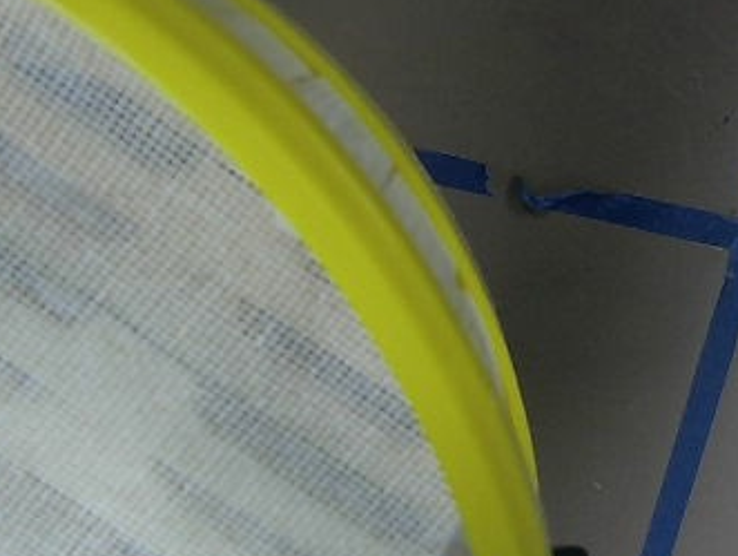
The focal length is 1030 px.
The range from the camera to the spot at 235,110 is 10.8 centimetres.
From the lens, the spot at 487,144 is about 31.2 centimetres away.
The range from the camera to the spot at 255,275 is 14.0 centimetres.
Out of the spot at 286,521 and the spot at 632,322, the one further from the camera is the spot at 632,322.
From the lens, the spot at 79,173 is about 14.0 centimetres away.
Along the camera's viewing axis, the spot at 81,315 is 14.8 centimetres out.
The distance of the spot at 235,110 from the spot at 487,144 is about 21.2 centimetres.
